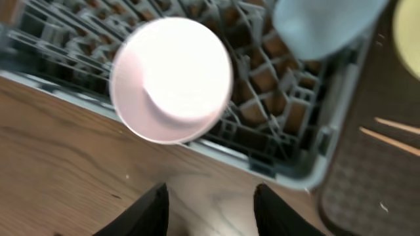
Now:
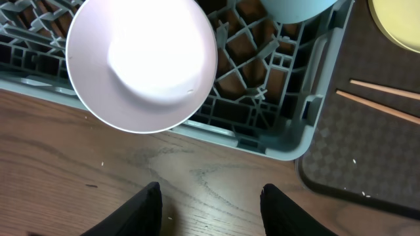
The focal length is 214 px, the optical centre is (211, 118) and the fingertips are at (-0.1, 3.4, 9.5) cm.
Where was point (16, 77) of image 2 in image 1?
[74, 92]
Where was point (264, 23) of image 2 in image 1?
[287, 60]
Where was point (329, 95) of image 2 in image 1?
[350, 131]
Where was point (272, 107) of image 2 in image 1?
[291, 138]
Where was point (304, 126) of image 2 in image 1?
[316, 155]
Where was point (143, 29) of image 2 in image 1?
[175, 60]
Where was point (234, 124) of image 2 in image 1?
[252, 151]
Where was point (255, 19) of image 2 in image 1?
[278, 56]
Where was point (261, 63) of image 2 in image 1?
[282, 96]
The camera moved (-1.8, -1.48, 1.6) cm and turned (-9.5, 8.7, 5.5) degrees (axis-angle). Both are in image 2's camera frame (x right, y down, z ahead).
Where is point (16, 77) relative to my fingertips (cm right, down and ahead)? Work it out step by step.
Match in image 1: (74, 92)
Lens distortion: small
Without the rotation = (74, 92) rotated by (9.5, -8.7, -5.5) degrees = (13, 67)
Shift in y = 67 − 77 = -10 px
Pixels from centre = 67 − 118 = -51 px
Depth = (focal length × move down − pixels from centre × move ahead) / shift = (214 × (-1.48) − (-51) × 1.6) / (-10) = (-316.72 − (-81.6)) / (-10) = -235.12 / (-10) = 23.5 cm
Right of the camera ≈ -21.7 cm
Down from the camera ≈ -4.5 cm
From the fingertips = (right, down, depth) − fingertips = (-21.7, -4.5, 23.5) − (-0.1, 3.4, 9.5) = (-21.6, -7.9, 14.0) cm
Between the fingers? no
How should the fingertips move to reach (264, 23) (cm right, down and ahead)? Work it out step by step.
Match in image 1: (287, 60)
Lens distortion: small
Without the rotation = (287, 60) rotated by (9.5, -8.7, -5.5) degrees = (248, 17)
Shift in x = 248 − 264 = -16 px
Pixels from centre = 248 − 211 = 37 px
Depth = (focal length × move right − pixels from centre × move ahead) / shift = (214 × (-1.8) − 37 × 1.6) / (-16) = (-385.2 − 59.2) / (-16) = -444.4 / (-16) = 27.8 cm
Right of the camera = (x − centre x) × depth / focal length = (264 − 211) × 27.8 / 214 = 6.9 cm
Down from the camera = (y − centre y) × depth / focal length = (23 − 118) × 27.8 / 214 = -12.3 cm
From the fingertips = (right, down, depth) − fingertips = (6.9, -12.3, 27.8) − (-0.1, 3.4, 9.5) = (7.0, -15.7, 18.3) cm
Between the fingers? no
